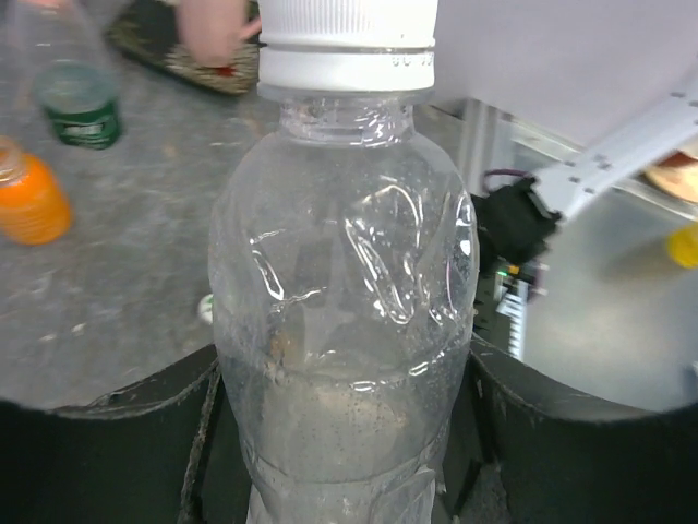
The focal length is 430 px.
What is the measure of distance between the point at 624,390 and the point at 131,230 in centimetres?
64.8

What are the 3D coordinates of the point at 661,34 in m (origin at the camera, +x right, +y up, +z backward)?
(0.414, 0.309, -0.572)

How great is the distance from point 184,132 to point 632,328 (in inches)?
26.58

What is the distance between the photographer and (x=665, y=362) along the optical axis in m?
0.609

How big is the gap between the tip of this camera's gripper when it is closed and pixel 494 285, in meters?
0.461

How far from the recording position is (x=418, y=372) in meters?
0.072

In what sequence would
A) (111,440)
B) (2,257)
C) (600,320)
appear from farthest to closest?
(600,320) > (2,257) > (111,440)

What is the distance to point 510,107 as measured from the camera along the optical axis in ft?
2.387

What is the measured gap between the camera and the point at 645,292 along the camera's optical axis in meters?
0.655

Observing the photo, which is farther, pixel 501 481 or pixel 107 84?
pixel 107 84

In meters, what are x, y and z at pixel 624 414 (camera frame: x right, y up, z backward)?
(0.039, -0.022, -0.061)

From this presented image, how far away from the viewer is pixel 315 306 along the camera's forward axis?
6.8 cm

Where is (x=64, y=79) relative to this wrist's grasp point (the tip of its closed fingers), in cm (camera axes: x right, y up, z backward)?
(-24.5, 17.5, -20.9)

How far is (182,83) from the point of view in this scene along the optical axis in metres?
0.566

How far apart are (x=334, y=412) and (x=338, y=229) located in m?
0.030

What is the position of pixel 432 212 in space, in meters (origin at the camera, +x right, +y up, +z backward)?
(0.013, 0.009, -0.073)

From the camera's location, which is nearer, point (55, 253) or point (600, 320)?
point (55, 253)

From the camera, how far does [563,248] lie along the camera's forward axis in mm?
644

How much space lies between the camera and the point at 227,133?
0.554 metres

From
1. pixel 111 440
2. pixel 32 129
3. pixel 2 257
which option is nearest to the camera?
pixel 111 440

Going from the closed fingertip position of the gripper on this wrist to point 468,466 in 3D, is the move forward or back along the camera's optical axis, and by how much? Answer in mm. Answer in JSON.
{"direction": "back", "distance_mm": 52}

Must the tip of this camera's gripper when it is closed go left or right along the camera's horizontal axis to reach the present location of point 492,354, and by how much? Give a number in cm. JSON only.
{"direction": "right", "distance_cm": 3.4}

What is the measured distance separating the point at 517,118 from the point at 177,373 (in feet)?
2.548

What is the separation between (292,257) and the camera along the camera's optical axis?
6.8 centimetres

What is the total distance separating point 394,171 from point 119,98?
58.0cm

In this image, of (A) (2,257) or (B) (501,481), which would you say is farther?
(A) (2,257)

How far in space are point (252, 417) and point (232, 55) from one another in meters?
0.608
